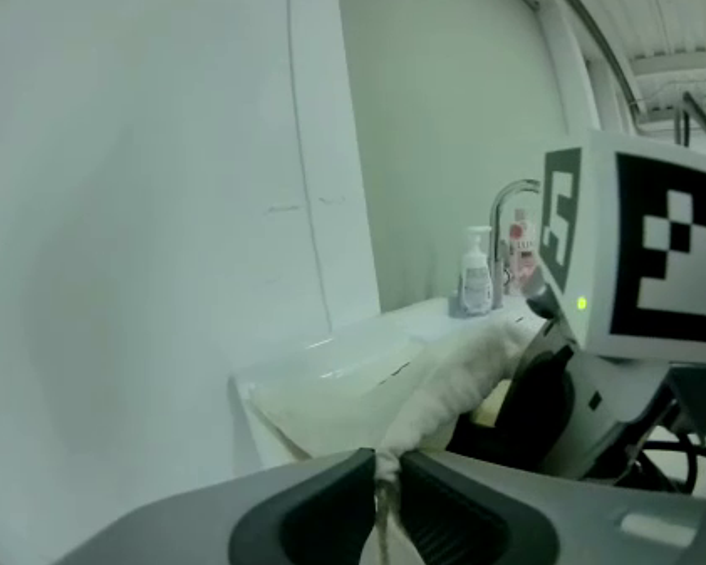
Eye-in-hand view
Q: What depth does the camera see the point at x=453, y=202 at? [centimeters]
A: Approximately 66.1 cm
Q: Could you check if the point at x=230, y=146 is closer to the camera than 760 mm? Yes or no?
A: Yes
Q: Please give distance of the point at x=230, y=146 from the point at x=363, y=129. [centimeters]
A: Approximately 31.2 cm
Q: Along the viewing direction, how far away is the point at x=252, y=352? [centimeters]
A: Approximately 34.6 cm
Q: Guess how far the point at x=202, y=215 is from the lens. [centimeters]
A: Approximately 31.1 cm
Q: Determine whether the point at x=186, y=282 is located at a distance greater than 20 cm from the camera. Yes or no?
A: Yes
